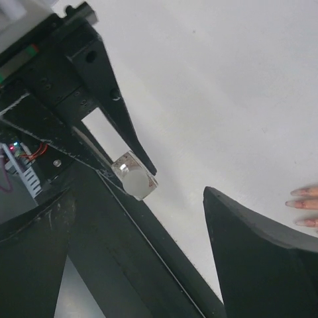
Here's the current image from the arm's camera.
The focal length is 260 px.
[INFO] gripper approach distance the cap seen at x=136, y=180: 3.0 centimetres
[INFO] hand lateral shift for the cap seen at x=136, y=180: left 0.3 centimetres
